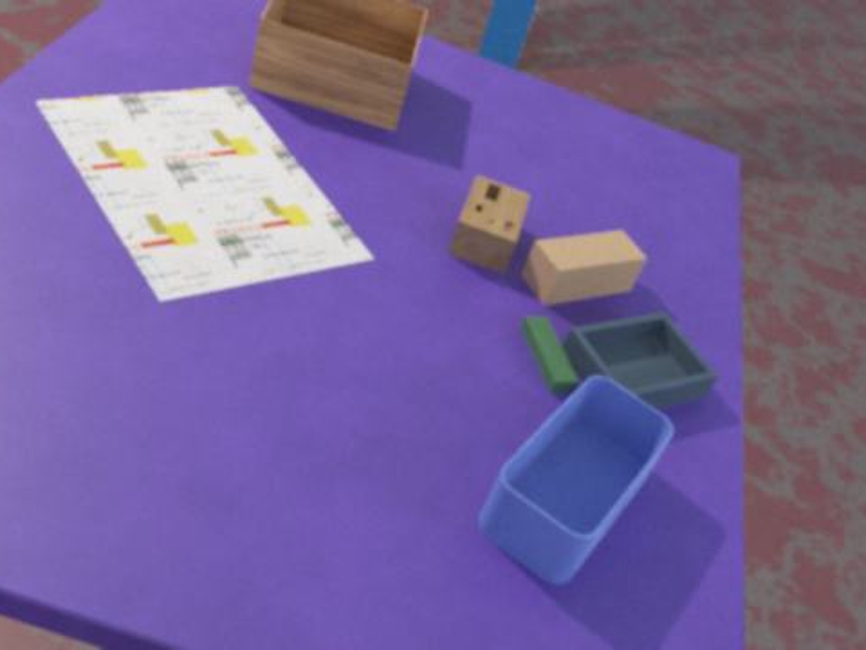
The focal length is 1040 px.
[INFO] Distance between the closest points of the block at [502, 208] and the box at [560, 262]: 0.7 inches
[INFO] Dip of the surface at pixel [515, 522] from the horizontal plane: 90 deg
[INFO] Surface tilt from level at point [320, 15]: 90 deg
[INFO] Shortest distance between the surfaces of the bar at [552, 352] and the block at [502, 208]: 3.0 inches
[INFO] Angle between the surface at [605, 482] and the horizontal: 0 deg
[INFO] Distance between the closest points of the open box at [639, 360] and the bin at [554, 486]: 0.9 inches
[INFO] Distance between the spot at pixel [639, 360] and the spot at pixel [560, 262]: 4.8 inches
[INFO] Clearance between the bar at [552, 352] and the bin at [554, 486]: 1.3 inches
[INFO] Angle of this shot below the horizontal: 40 deg
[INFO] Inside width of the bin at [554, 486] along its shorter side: 3.2 inches
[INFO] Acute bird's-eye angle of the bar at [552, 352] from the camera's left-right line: 74 deg
